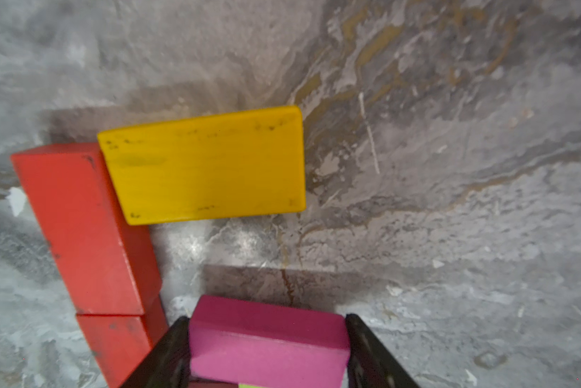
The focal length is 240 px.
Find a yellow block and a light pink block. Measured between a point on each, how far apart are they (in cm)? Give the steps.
Yellow block: at (215, 166), depth: about 6.9 cm
Light pink block: at (262, 345), depth: about 8.3 cm
Gap across the image: about 5.9 cm
Depth gap = 8.3 - 6.9 = 1.4 cm
Total distance = sqrt(gap across the image^2 + depth gap^2) = sqrt(5.9^2 + 1.4^2) = 6.1 cm
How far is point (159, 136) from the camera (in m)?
0.067
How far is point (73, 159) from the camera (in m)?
0.070
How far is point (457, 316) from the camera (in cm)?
10.4
